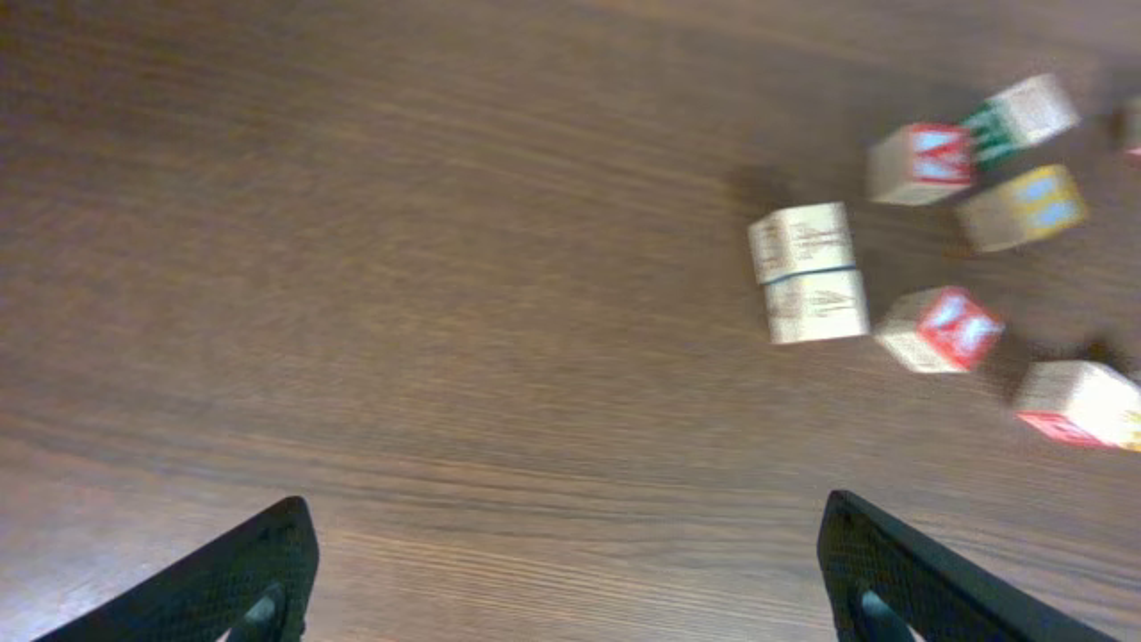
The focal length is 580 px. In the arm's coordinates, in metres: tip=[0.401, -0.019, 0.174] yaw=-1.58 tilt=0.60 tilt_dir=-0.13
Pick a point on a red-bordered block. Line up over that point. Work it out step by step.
Red-bordered block: pixel (960, 329)
Spot straight below the gripper: (536, 445)
Offset right in the image: about 0.195 m
Offset up in the image: about 0.057 m
Image right, in the arm's axes = (cos(yaw), sin(yaw)) = (cos(-1.58), sin(-1.58)) = (-0.009, -1.000)
Image up, in the arm's axes = (-sin(yaw), cos(yaw)) = (1.000, -0.009)
Move = offset right * image right + offset up * image up = 0.195 * (-0.009, -1.000) + 0.057 * (1.000, -0.009) = (0.055, -0.196) m
Goal = tip + move = (0.401, -0.019) + (0.055, -0.196) = (0.456, -0.215) m
Distance to move = sqrt(0.055^2 + (-0.196)^2) = 0.204 m
Lined up already (within 0.02 m)? 0.204 >= 0.02, so no
